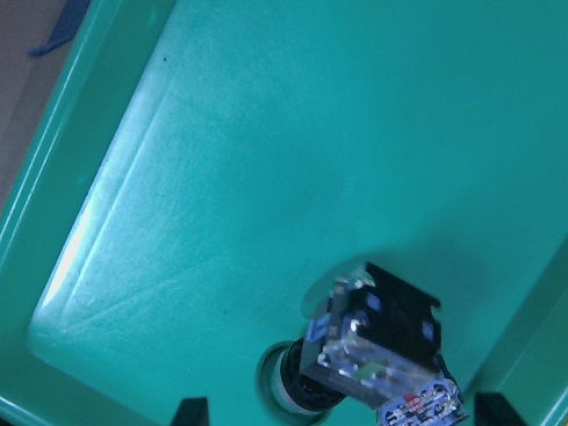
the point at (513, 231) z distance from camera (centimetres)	23.2
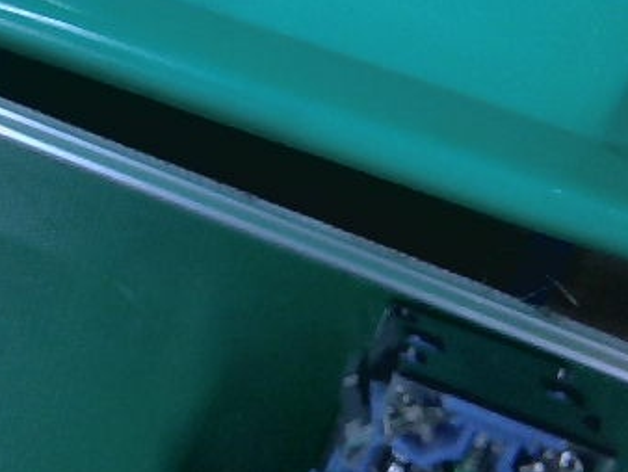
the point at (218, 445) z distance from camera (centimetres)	15.6
